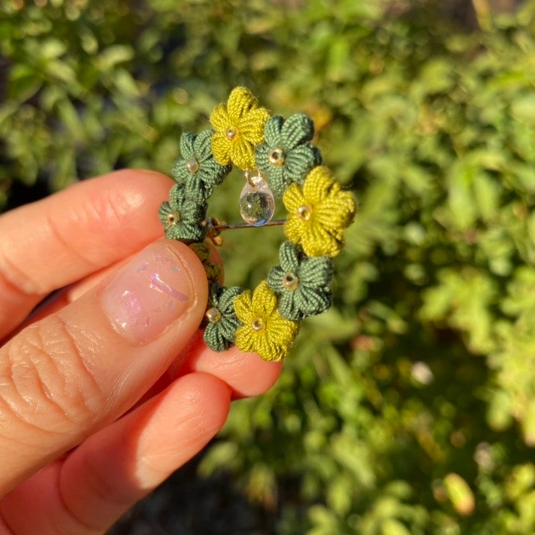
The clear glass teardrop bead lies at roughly 12 cm from the camera.
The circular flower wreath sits 11 cm from the camera.
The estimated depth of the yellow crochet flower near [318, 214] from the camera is 11 cm.
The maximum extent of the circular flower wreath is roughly 4 cm.
